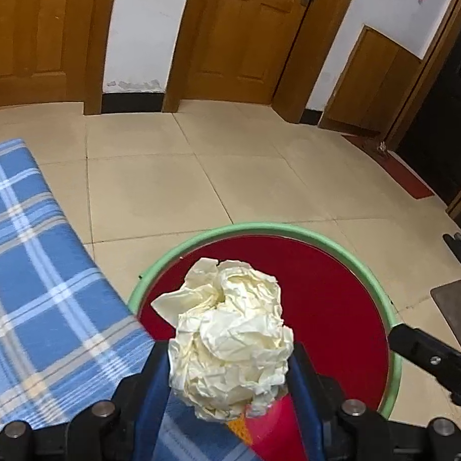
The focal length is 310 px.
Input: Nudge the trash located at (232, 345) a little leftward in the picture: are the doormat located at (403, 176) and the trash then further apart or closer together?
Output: Further apart
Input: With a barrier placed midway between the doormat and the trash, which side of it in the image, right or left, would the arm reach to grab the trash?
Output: Left
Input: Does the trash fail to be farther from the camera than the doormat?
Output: Yes
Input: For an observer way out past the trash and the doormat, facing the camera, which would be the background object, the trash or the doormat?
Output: The trash
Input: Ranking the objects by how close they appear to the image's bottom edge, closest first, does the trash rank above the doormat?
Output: Yes
